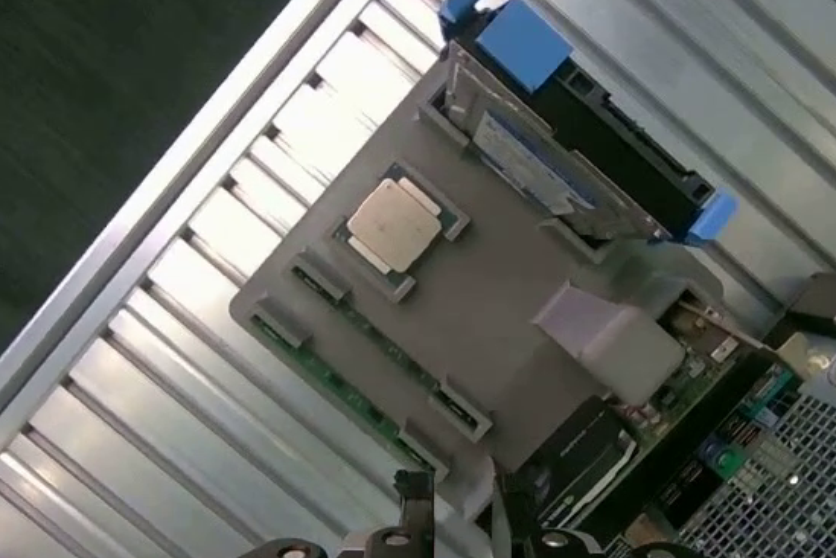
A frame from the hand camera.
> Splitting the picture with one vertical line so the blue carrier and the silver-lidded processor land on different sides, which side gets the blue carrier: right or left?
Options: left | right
right
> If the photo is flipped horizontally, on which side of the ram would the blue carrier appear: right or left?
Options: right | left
left
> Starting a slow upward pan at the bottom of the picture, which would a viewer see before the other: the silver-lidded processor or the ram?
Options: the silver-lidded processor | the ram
the ram
